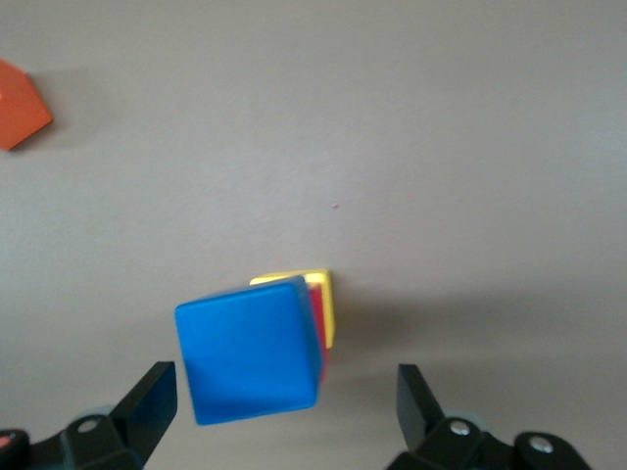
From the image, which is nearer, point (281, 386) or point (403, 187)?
point (281, 386)

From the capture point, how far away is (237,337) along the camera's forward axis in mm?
145

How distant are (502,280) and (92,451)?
0.27 meters

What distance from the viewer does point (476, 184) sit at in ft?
0.93

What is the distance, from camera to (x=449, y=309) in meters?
0.28

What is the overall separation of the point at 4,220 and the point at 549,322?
0.45 meters

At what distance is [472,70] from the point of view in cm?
28.7

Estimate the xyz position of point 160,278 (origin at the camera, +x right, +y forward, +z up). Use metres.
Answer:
(-0.126, 0.305, -0.034)

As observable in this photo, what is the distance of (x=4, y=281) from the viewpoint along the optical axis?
1.043 feet

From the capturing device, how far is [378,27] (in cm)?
29.4

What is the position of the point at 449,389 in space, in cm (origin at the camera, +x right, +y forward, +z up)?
(10.0, 28.3, -11.5)

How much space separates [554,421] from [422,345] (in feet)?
0.36

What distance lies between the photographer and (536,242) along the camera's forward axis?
0.28m

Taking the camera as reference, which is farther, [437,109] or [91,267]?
[91,267]

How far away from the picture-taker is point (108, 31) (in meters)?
0.31

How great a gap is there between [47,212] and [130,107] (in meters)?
0.11

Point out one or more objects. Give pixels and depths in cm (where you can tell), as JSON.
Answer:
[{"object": "blue cube", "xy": [250, 357], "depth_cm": 14.5}, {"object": "red cube", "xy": [318, 328]}]

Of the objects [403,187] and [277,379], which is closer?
[277,379]
